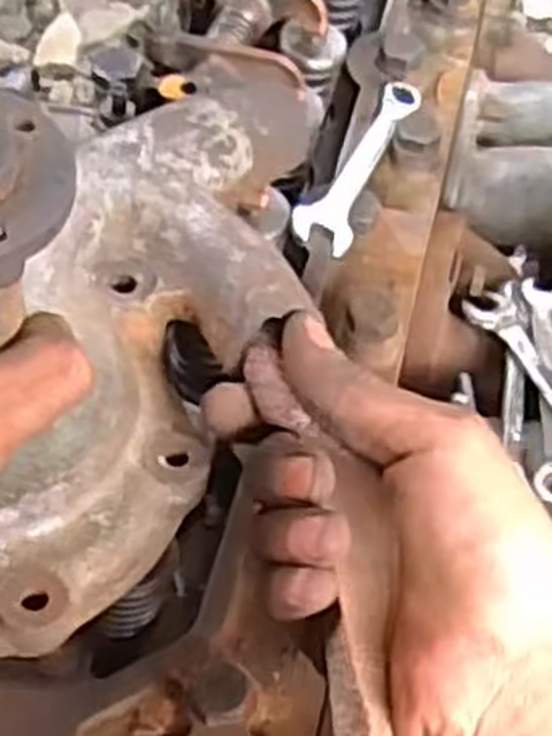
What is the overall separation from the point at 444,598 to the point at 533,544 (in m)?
0.03

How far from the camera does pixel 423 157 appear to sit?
0.49 metres

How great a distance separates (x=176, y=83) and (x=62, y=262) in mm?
136

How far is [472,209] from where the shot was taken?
1.711ft

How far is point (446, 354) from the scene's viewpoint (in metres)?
0.46

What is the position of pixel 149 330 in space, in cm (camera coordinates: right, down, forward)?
(-3.9, -1.1, 33.0)

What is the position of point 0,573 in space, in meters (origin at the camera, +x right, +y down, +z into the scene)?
(-0.069, 0.052, 0.267)

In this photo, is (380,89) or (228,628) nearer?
(228,628)

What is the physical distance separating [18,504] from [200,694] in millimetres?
104

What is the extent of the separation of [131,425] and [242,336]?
0.04 metres

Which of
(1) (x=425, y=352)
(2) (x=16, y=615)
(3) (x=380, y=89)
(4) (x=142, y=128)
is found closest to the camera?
(2) (x=16, y=615)

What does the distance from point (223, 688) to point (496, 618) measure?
0.336ft

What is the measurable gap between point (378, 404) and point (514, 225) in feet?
0.83

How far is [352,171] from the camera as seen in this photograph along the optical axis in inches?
18.12

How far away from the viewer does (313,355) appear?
0.997ft

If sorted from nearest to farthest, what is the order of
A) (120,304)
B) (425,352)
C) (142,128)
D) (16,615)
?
(16,615) → (120,304) → (142,128) → (425,352)

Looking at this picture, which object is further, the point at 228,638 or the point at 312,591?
the point at 228,638

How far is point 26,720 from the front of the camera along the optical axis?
0.34 m

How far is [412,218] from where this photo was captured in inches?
18.61

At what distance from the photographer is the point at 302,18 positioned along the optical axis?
0.48 metres

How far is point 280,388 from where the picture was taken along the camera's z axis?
308 millimetres

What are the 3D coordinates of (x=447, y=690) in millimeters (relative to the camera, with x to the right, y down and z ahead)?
(46, 86, 278)
